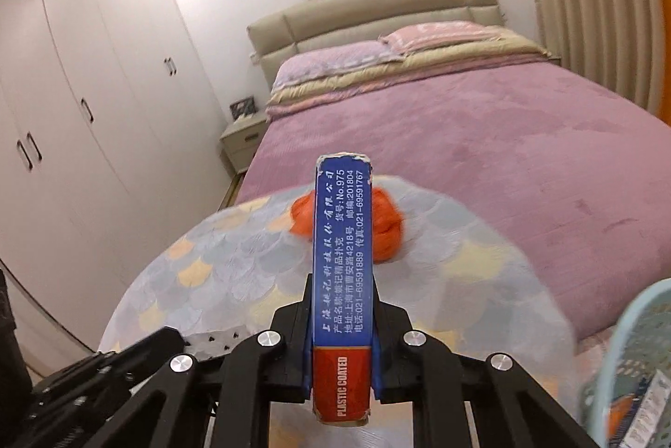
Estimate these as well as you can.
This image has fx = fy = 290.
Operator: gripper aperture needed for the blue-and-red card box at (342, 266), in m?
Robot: around 0.018 metres
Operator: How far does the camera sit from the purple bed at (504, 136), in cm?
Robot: around 70.8 centimetres
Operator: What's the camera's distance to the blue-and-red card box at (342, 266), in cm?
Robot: around 8.2 centimetres
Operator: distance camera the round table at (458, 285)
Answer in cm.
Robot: around 22.4 centimetres
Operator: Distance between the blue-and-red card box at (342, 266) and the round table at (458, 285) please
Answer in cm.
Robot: around 17.9 centimetres
